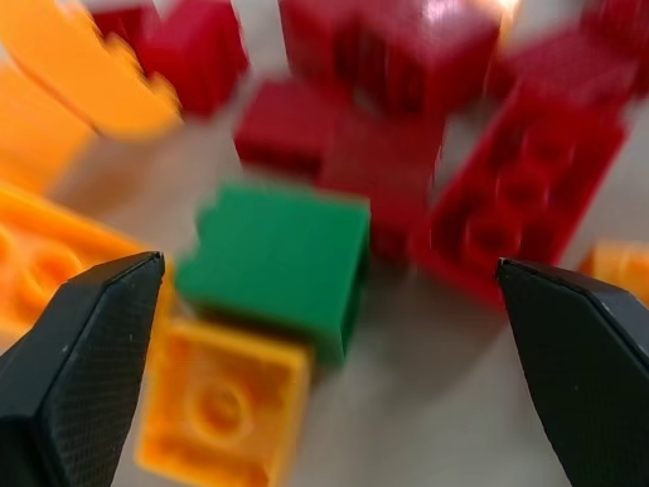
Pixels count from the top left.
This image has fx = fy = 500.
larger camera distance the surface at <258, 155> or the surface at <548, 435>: The surface at <258, 155>.
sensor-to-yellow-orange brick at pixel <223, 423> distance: 4.1 inches.
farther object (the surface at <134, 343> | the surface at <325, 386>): The surface at <325, 386>.
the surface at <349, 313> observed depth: 4.5 inches.
